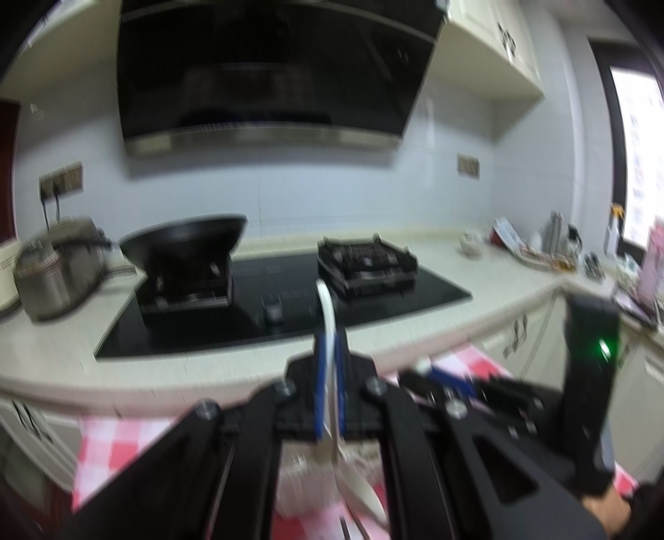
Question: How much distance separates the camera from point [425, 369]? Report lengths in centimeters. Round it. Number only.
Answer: 18

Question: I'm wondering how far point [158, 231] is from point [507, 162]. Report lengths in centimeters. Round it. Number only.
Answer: 155

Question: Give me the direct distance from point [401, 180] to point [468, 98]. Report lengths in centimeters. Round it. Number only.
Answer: 65

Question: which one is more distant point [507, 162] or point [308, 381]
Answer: point [507, 162]

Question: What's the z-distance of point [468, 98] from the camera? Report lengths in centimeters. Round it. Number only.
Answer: 93

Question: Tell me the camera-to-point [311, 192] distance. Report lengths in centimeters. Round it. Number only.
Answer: 86

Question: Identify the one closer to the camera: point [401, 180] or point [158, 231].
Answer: point [158, 231]

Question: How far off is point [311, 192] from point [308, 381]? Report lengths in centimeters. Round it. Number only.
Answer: 84

